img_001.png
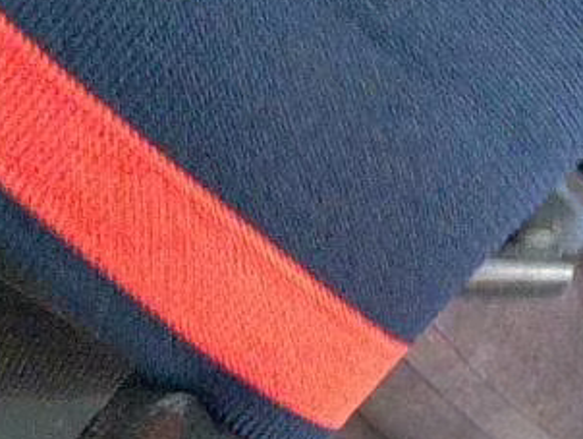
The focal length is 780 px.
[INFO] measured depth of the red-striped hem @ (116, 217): 8.2 centimetres
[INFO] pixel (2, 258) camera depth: 8.5 centimetres
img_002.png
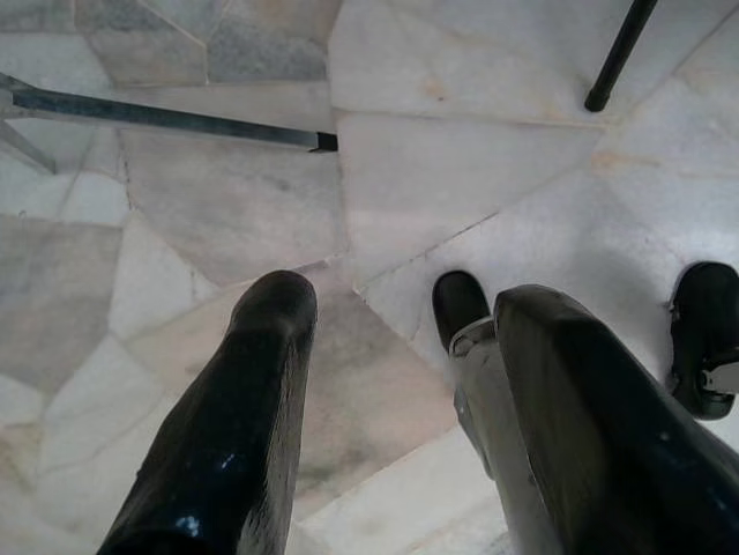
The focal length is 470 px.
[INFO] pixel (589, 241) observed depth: 60.2 centimetres
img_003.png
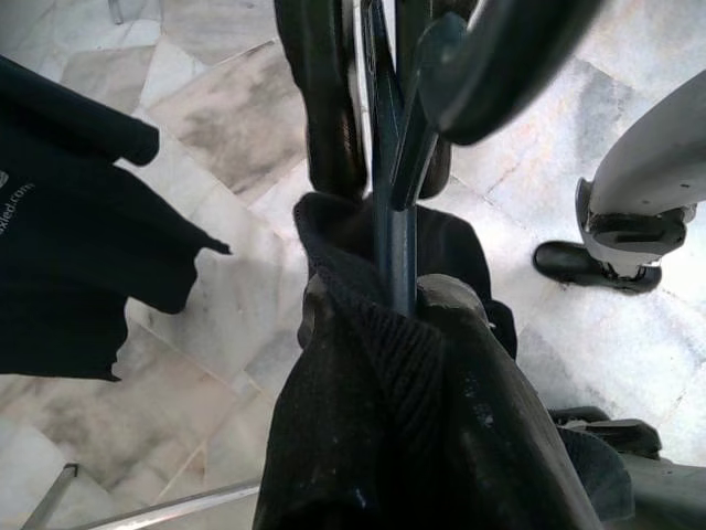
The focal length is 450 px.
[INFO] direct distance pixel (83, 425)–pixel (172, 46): 86.7 centimetres
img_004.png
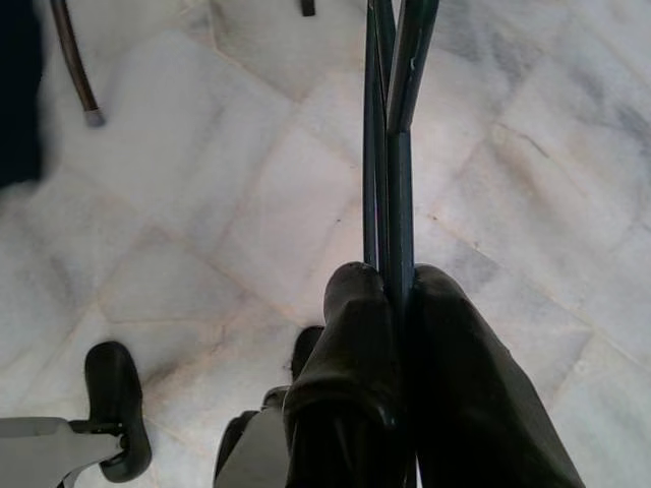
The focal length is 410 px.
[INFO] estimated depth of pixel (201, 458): 60.3 centimetres
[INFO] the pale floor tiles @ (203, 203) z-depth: 63.7 centimetres
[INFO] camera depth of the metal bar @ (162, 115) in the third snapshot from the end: 45.1 centimetres
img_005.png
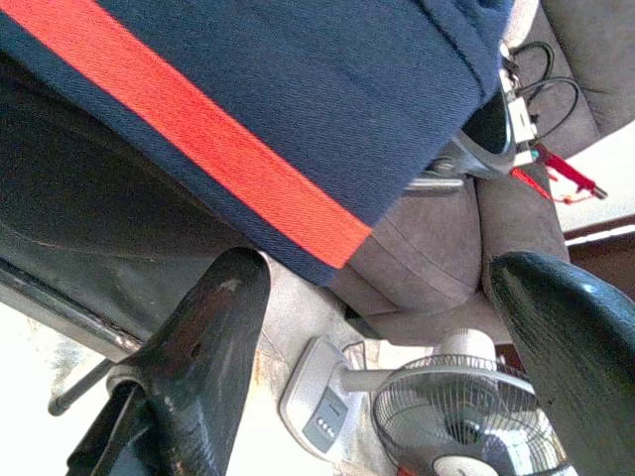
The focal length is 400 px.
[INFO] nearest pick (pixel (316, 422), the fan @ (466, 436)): the fan @ (466, 436)
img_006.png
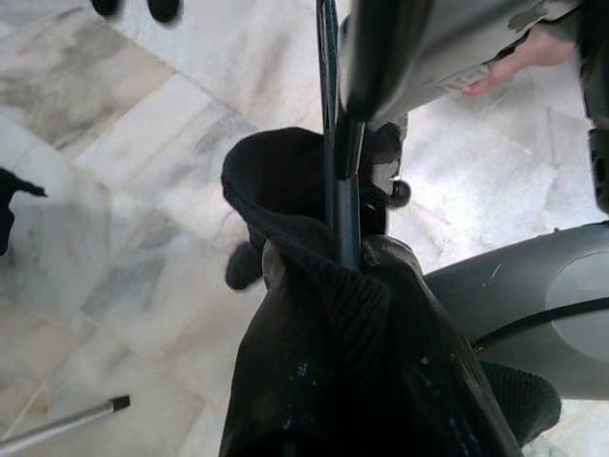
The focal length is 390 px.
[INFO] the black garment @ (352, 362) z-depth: 5.6 centimetres
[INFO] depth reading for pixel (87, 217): 83.9 centimetres
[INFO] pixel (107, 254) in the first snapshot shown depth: 8.3 centimetres
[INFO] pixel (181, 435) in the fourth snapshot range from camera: 60.4 centimetres
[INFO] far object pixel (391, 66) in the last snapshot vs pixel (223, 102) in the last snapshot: pixel (223, 102) in the last snapshot
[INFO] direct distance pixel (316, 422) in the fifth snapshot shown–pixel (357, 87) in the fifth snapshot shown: 87.2 centimetres
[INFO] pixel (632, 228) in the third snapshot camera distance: 40.0 centimetres
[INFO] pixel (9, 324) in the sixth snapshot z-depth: 81.7 centimetres
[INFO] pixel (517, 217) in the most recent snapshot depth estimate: 82.4 centimetres
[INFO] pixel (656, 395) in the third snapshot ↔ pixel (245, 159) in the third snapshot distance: 85.4 centimetres
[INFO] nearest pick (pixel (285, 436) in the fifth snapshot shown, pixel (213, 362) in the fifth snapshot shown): pixel (213, 362) in the fifth snapshot shown
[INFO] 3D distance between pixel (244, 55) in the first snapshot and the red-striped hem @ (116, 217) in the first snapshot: 2.1 centimetres
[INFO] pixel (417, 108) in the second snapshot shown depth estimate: 61.3 centimetres
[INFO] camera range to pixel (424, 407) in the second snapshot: 64.4 centimetres
